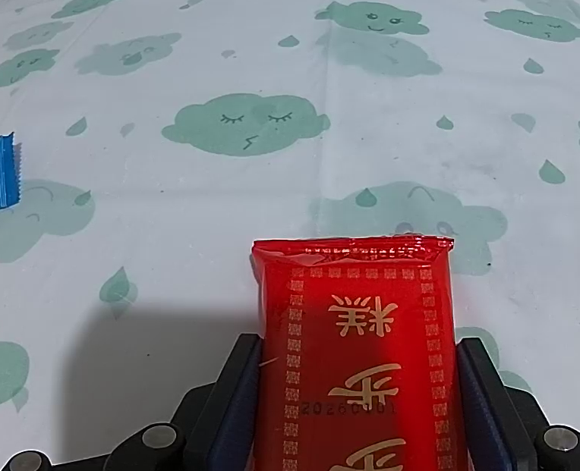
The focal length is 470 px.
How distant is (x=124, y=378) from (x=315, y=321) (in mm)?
61

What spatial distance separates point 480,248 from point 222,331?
0.09m

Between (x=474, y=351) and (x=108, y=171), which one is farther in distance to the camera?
(x=108, y=171)

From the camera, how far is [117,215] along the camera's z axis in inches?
6.75

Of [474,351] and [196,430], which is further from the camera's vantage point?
[474,351]

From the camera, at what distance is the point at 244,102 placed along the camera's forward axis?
0.683 ft

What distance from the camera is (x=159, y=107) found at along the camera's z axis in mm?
213

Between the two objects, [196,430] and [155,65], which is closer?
[196,430]

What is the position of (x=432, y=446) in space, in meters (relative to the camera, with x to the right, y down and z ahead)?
(0.030, 0.047, 0.092)

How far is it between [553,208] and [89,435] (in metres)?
0.17

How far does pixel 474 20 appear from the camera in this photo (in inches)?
9.87

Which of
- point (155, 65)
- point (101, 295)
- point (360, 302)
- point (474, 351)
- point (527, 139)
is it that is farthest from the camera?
point (155, 65)

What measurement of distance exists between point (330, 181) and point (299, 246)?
0.142 feet

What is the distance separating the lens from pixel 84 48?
27.0 centimetres

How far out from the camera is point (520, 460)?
64 mm

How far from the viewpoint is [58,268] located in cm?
15.8

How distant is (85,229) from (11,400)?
7.1cm

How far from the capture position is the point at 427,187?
166 mm

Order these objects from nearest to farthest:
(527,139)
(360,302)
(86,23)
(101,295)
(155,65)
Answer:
(360,302) < (101,295) < (527,139) < (155,65) < (86,23)

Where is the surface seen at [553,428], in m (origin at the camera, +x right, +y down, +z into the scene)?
(0.047, 0.036, 0.070)

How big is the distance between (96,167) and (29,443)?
0.386ft

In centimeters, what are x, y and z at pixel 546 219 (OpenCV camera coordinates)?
(9.2, -0.6, 15.1)

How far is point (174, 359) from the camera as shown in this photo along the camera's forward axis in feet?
0.43
